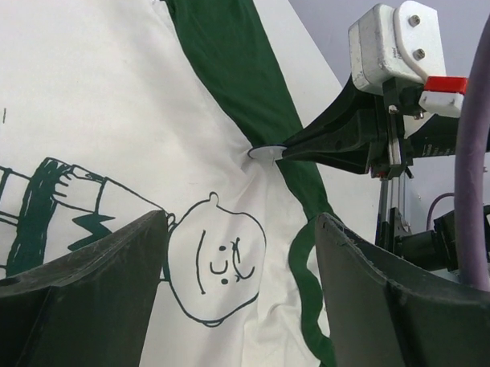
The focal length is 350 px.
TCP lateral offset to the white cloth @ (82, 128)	Left by 10.5cm
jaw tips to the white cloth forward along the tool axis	8.3cm
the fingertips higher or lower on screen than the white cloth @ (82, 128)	Lower
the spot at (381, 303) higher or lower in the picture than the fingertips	Lower
